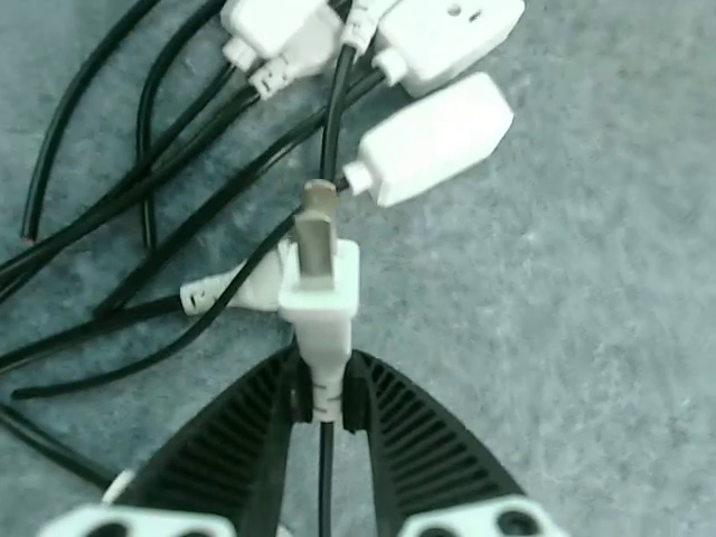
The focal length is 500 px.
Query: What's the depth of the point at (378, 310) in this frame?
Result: approximately 17.4 cm
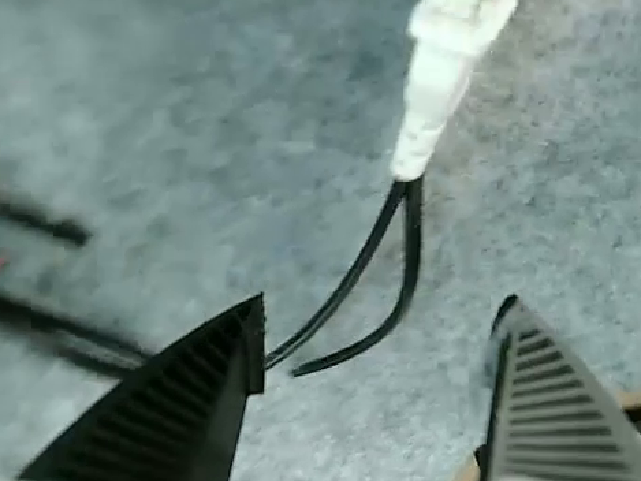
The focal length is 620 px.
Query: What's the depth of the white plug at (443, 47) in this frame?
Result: approximately 10.4 cm
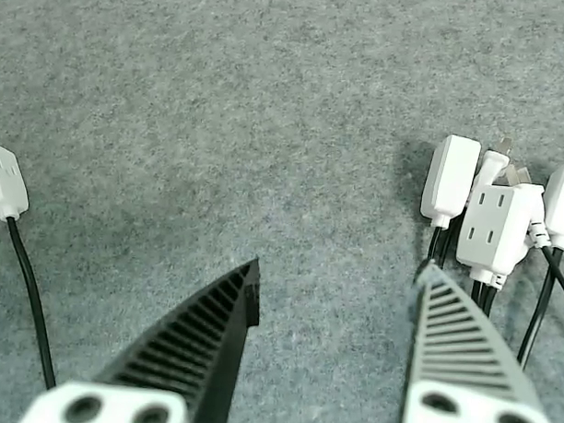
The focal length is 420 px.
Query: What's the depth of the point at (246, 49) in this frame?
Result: approximately 31.6 cm
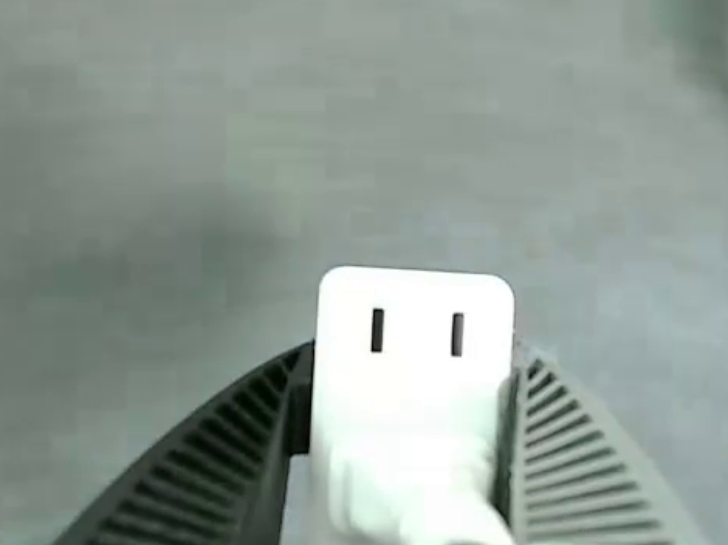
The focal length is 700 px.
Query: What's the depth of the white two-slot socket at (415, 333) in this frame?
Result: approximately 11.2 cm
